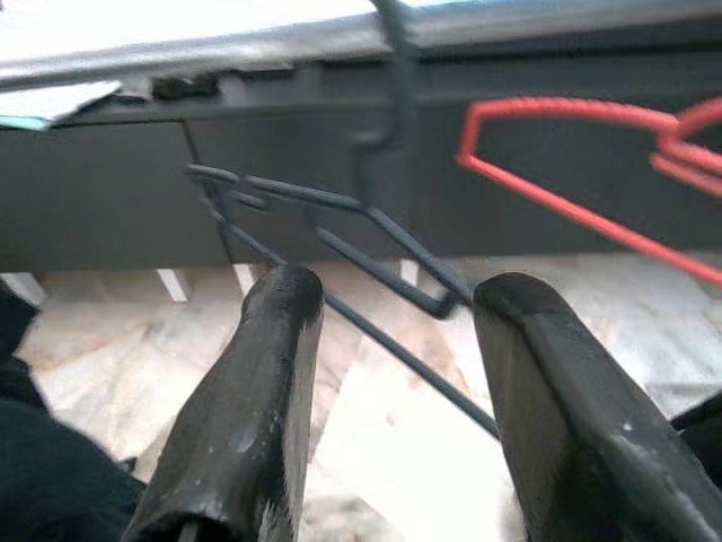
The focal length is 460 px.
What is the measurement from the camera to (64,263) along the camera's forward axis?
0.95m

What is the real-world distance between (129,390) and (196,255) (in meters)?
0.34

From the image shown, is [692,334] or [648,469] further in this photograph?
[692,334]

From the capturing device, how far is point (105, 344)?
1.07 meters

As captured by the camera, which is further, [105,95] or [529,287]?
[105,95]

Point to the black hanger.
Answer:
(337,215)

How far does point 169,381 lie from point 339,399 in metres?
0.38

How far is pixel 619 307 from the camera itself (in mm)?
1071

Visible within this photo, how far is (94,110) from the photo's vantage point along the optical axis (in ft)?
2.53

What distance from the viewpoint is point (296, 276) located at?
96 millimetres

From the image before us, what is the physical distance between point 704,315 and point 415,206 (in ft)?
2.46

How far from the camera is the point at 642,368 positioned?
948mm

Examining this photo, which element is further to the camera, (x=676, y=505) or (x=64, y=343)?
(x=64, y=343)

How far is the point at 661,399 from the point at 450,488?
1.523 ft

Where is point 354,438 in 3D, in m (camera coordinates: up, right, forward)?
(-0.333, -0.021, 0.881)

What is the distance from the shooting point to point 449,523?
76.2 centimetres

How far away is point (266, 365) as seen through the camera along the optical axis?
0.06 meters

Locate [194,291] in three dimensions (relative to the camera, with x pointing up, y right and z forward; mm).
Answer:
(-65, -439, 1171)
